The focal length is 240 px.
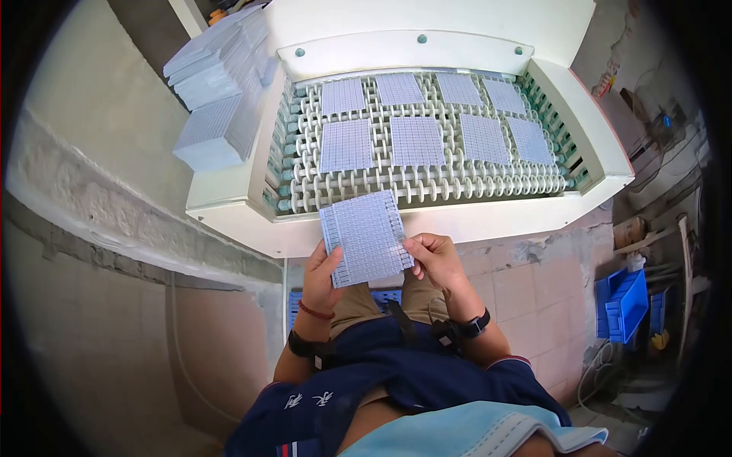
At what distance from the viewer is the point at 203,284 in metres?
1.18

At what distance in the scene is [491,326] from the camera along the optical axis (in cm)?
32.7

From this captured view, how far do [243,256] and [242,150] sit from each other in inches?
27.64

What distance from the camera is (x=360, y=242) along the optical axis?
0.36 meters

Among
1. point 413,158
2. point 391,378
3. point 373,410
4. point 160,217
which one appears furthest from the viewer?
point 160,217

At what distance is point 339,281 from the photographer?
1.143ft

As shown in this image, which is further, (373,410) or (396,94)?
(396,94)

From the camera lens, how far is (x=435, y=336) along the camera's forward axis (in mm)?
343

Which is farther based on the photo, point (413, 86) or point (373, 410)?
point (413, 86)

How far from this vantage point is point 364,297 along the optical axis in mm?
630

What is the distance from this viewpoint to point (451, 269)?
31.9 centimetres

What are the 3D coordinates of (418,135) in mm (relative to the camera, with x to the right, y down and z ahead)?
(120, -174, 443)

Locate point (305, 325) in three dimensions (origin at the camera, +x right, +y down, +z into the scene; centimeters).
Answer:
(-8.9, 17.0, 34.7)

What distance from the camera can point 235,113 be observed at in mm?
313

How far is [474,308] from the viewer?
32.2cm

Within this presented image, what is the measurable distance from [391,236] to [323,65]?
18.56 inches

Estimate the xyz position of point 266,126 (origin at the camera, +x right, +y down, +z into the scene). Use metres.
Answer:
(-0.184, -0.187, 0.413)

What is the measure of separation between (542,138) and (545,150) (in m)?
0.04

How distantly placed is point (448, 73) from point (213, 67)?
1.900 feet

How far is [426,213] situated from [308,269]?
0.23 meters

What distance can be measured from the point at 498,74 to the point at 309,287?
74.8cm

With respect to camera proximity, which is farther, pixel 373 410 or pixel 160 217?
pixel 160 217

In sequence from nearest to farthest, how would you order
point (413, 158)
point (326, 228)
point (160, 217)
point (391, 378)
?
point (391, 378) < point (326, 228) < point (413, 158) < point (160, 217)
